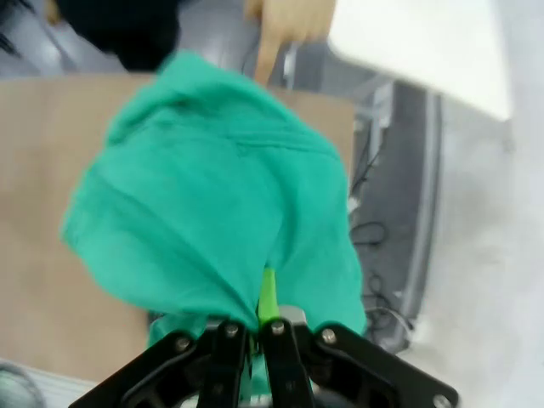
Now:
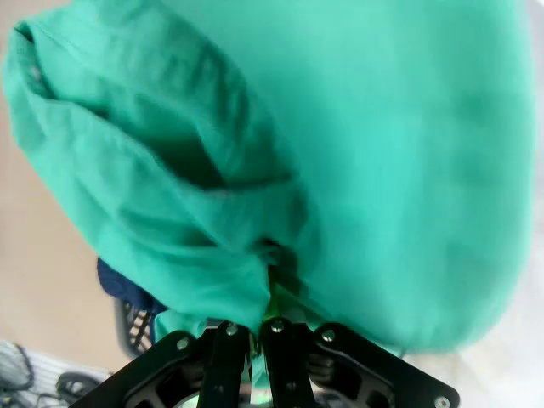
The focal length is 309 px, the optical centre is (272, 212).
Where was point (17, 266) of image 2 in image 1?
[57, 307]
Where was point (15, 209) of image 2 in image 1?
[61, 266]
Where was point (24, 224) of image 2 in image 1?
[67, 277]
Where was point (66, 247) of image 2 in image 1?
[99, 292]
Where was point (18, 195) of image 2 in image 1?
[64, 256]
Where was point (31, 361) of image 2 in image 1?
[44, 402]
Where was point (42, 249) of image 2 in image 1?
[80, 294]
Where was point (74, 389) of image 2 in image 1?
out of view
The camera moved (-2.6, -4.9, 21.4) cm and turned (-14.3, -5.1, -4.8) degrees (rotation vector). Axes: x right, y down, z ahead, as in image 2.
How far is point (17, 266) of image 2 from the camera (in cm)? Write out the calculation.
Same point in image 1: (57, 307)
Lens distortion: too large to triangulate
Depth by eye ≈ 30.4 cm
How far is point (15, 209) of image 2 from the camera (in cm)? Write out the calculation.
Same point in image 1: (61, 266)
Lens distortion: too large to triangulate
Depth by eye ≈ 28.1 cm
